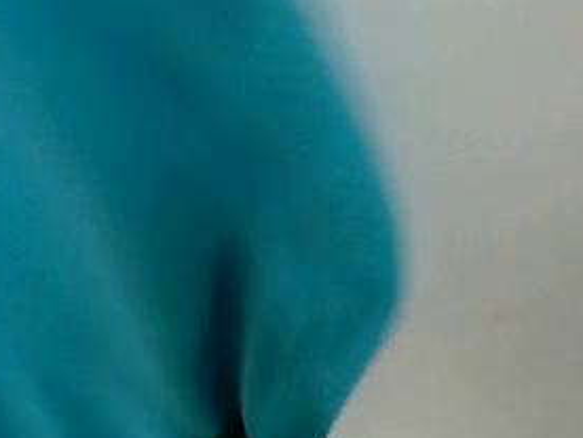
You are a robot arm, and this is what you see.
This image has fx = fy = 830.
1. Depth reading at point (421, 348)?
about 13.0 centimetres
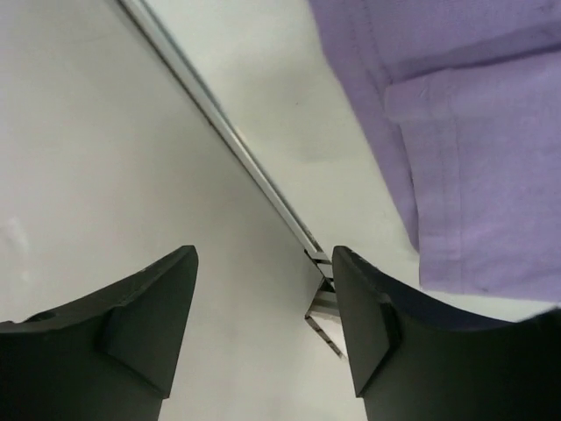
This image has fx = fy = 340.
2. Depth reading at point (42, 249)?
about 20.4 centimetres
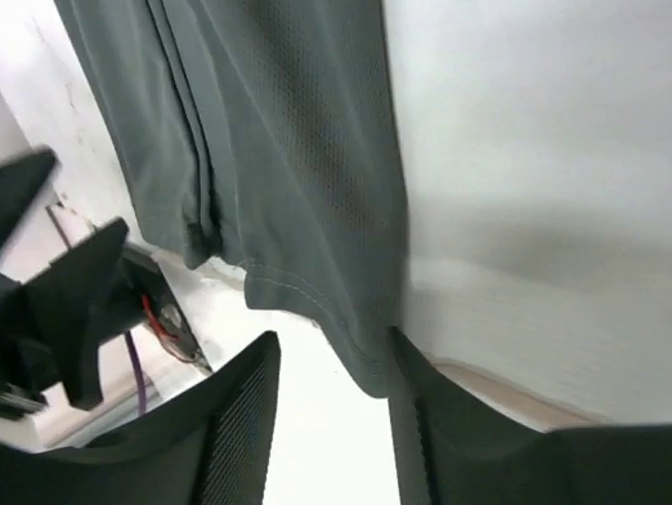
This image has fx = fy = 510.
3. Depth reading at point (23, 485)?
about 3.9 centimetres
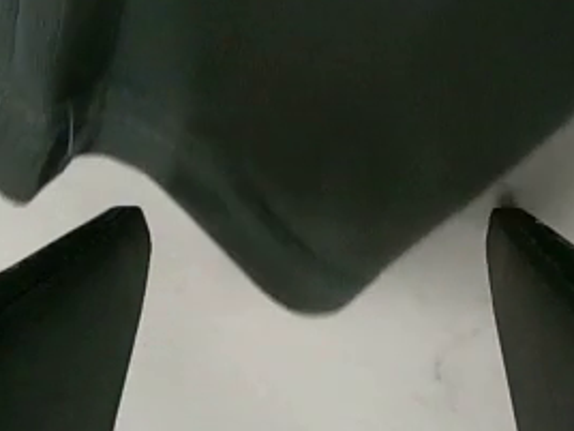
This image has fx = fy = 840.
4. Depth reading at point (564, 294)?
about 9.8 centimetres
